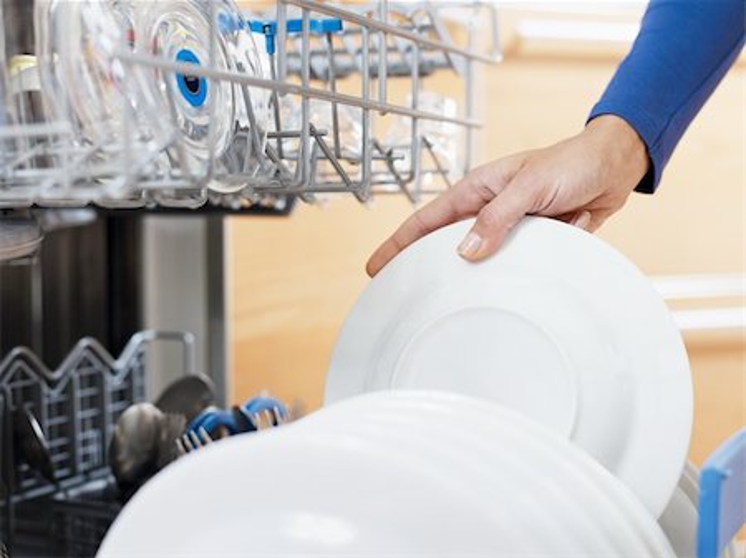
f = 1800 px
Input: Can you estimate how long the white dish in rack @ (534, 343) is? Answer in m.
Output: 0.25 m.
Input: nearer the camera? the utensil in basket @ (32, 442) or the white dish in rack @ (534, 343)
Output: The white dish in rack.
